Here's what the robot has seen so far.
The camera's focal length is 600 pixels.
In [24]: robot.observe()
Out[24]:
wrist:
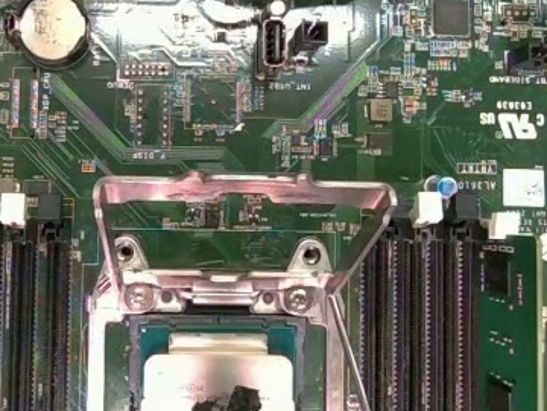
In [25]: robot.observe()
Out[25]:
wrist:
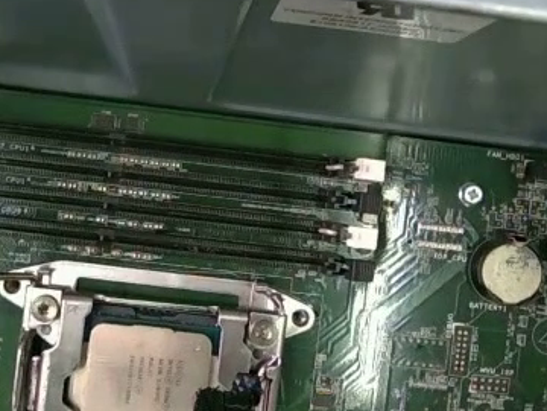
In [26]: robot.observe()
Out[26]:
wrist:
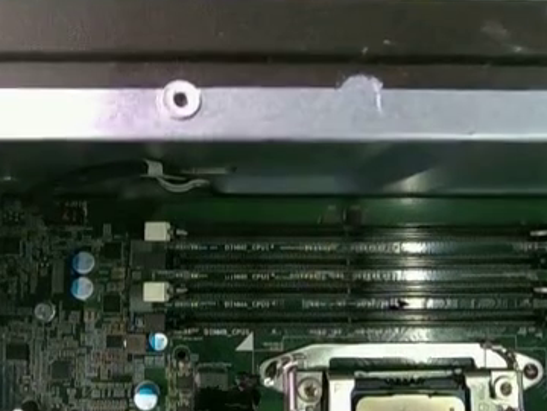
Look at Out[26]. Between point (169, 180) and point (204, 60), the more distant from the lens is point (169, 180).
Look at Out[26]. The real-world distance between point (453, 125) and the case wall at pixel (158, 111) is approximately 38 mm.
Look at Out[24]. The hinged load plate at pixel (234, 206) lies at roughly 182 mm from the camera.
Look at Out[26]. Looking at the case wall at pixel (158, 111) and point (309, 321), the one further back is point (309, 321).
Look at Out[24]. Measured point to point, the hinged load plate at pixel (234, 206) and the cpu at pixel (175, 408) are 61 mm apart.
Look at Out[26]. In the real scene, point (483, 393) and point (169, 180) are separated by 134 mm, point to point.
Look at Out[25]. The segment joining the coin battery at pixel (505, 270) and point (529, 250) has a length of 11 mm.
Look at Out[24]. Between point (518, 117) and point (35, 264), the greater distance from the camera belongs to point (518, 117).
